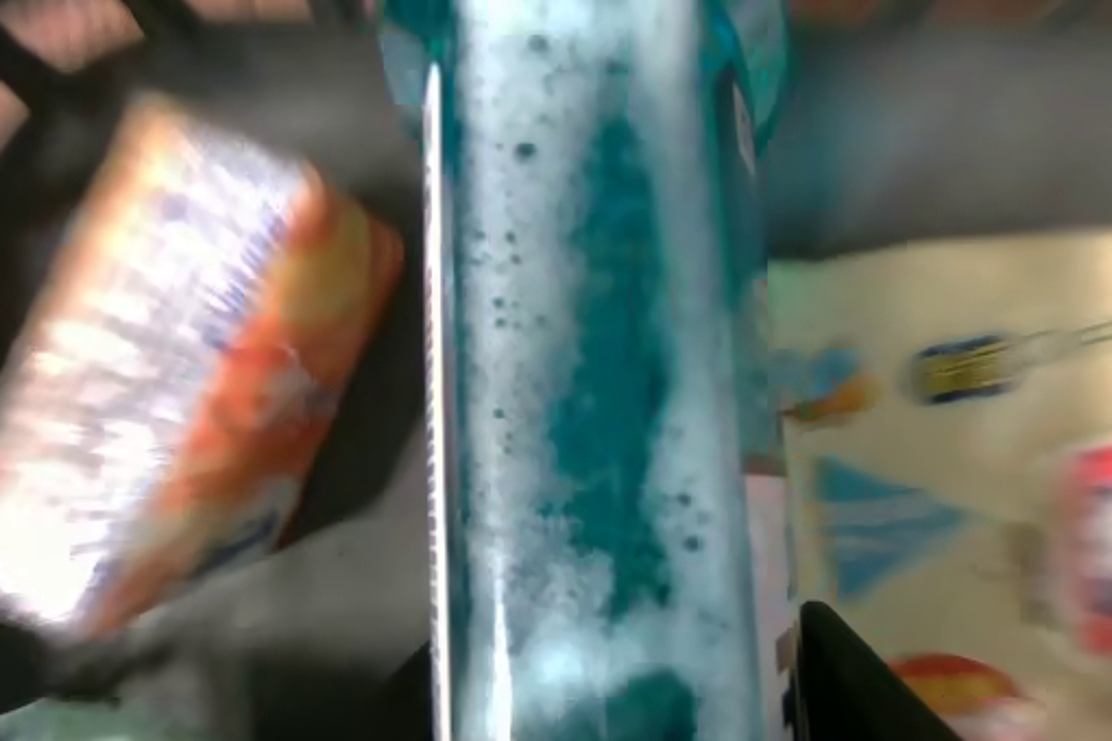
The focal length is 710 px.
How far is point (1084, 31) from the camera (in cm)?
14.7
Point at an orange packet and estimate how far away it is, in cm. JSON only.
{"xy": [151, 371], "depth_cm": 9.7}
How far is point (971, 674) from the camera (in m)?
0.135
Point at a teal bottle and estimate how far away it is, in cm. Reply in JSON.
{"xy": [587, 393], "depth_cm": 6.3}
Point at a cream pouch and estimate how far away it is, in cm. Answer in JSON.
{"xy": [1065, 439], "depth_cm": 13.3}
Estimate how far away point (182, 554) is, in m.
0.105
